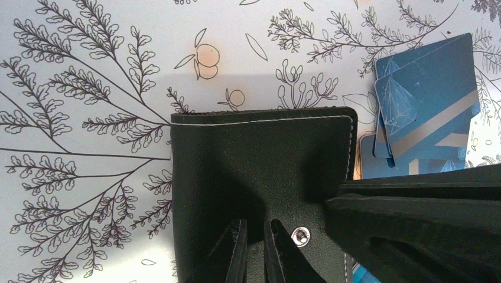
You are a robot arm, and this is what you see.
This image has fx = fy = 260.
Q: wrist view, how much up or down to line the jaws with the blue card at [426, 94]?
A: Up by 1.3 inches.
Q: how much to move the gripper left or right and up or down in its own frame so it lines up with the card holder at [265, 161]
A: Right by 0.1 inches, up by 1.0 inches.
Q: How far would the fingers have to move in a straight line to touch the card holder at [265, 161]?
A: 1.1 inches.
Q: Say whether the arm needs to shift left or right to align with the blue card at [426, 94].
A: Right.
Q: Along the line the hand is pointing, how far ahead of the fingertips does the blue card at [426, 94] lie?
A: 3.0 inches.
